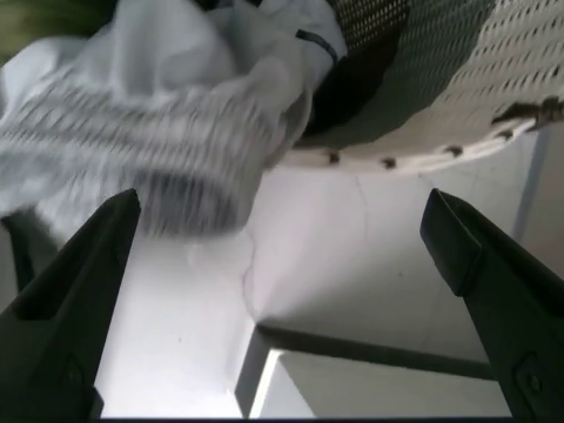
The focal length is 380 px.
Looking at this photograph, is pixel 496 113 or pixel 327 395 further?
pixel 327 395

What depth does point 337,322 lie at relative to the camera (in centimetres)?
79.4

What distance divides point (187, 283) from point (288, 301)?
202mm

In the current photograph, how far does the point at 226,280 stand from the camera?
2.286 ft

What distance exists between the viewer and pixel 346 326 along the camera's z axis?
2.632 feet

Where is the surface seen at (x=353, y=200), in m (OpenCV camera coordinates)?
(0.137, -0.021, 0.761)

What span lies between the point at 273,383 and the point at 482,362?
1.902ft

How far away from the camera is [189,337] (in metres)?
0.69

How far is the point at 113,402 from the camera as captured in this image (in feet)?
2.18

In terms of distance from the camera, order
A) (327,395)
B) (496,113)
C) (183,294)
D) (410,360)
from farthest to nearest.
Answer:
1. (410,360)
2. (183,294)
3. (327,395)
4. (496,113)

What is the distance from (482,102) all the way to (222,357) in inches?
24.17

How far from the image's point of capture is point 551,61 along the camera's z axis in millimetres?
294

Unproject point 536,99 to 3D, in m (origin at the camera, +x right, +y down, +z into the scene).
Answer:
(0.174, -0.077, 0.272)

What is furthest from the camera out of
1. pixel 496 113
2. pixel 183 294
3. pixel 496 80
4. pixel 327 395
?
pixel 183 294

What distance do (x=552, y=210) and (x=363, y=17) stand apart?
0.59 m

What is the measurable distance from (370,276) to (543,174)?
0.45 meters

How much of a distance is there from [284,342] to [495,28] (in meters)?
0.57

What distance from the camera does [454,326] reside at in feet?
2.96

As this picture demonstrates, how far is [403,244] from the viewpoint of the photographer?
81.7 cm

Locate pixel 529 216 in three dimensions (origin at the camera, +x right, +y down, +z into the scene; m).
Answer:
(0.549, 0.012, 0.886)

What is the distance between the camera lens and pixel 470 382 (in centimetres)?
80.2

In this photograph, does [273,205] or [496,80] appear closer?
[496,80]

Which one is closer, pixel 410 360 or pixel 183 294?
pixel 183 294
